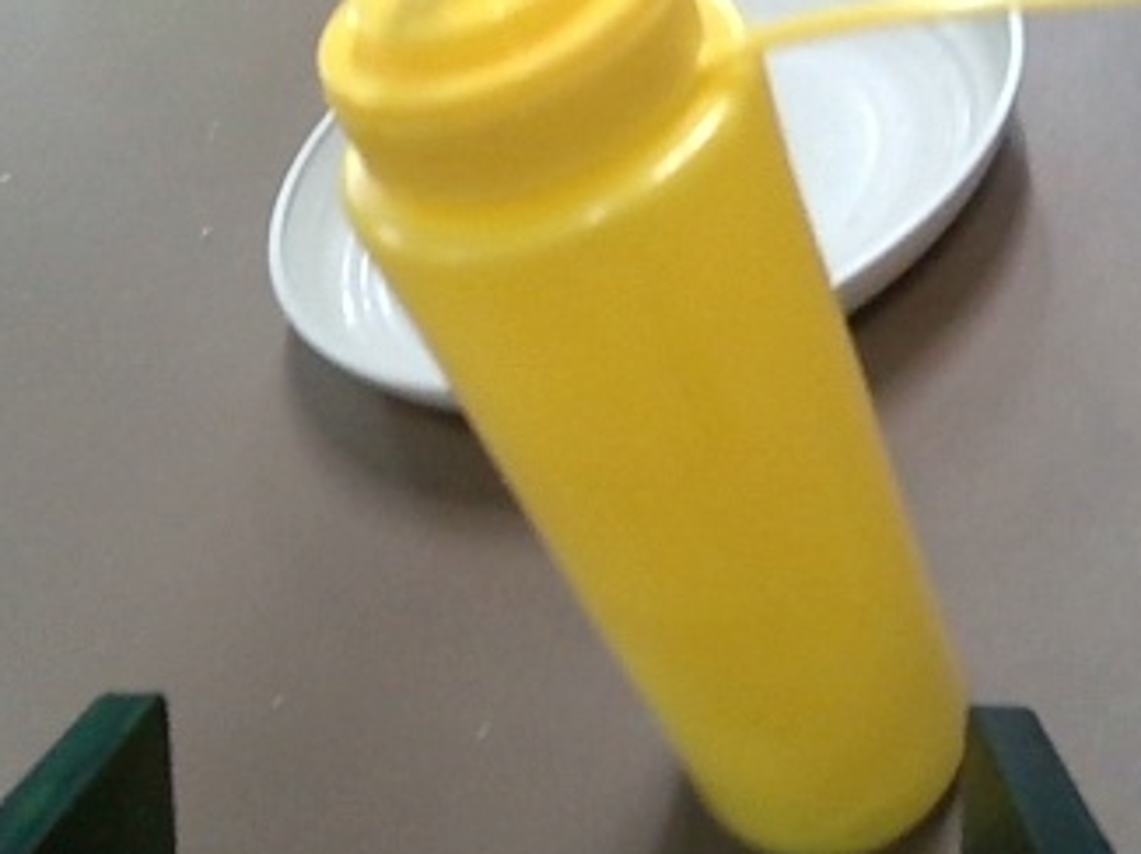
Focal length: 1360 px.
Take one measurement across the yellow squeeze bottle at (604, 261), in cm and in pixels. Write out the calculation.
True size ≈ 4.1 cm
Edges: (437, 360), (784, 155)
Size in the image = sqrt((784 - 437)^2 + (360 - 155)^2) = 403 px
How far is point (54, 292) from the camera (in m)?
0.415
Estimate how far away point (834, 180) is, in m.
0.328
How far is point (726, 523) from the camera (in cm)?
15.3
